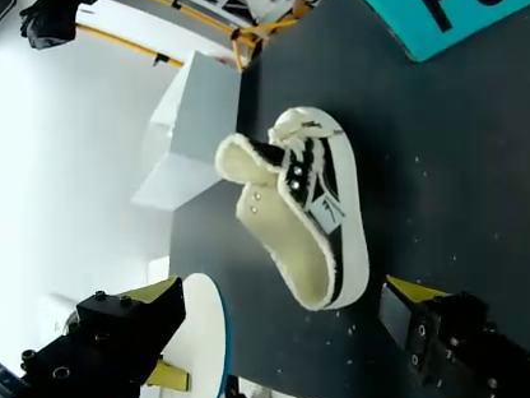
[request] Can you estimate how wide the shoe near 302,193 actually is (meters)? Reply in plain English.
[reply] For the shoe near 302,193, the width is 0.126 meters.
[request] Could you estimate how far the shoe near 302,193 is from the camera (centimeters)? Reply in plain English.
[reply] The shoe near 302,193 has a depth from the camera of 25.4 centimeters.
